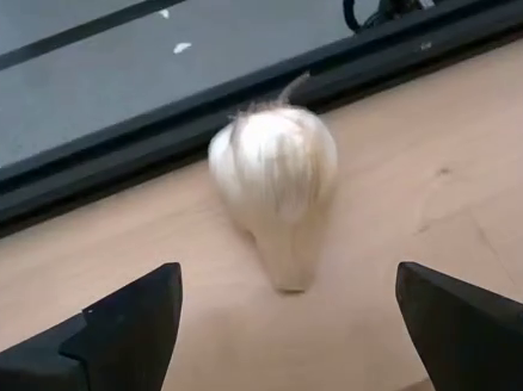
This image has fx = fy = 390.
range to the black rail from gripper tips: 10.7 centimeters.
range to the white garlic bulb from gripper tips: 3.6 centimeters.
